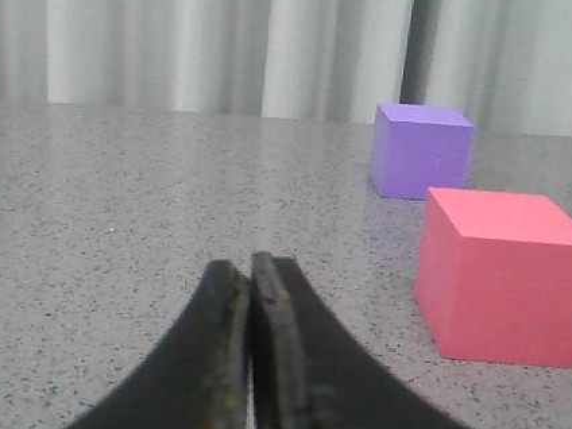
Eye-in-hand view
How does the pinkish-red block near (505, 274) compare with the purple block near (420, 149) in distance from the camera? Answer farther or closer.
Closer.

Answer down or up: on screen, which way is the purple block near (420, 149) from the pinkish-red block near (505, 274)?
Up.

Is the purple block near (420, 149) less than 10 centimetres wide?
Yes.

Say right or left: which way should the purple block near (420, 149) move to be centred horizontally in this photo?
Left.

